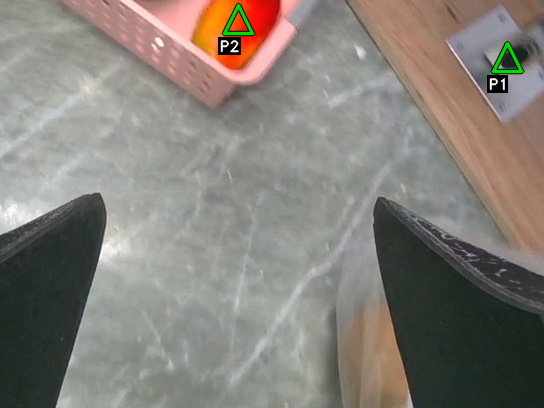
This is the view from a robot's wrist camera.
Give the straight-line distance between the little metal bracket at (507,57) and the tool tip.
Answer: 0.393 m
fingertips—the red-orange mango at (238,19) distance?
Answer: 0.241 m
